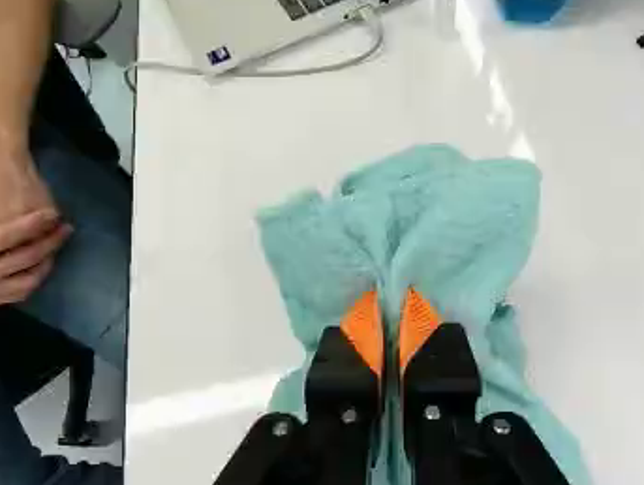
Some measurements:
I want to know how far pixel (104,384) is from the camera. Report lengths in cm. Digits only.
110.8

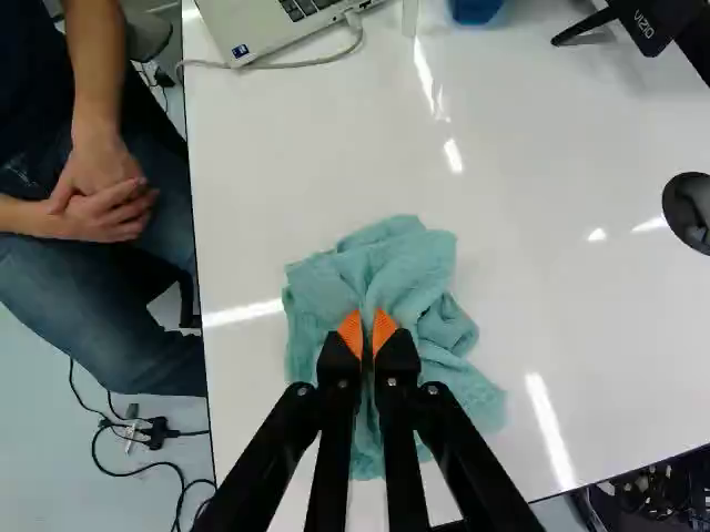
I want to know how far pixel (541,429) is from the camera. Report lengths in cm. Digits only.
21.3

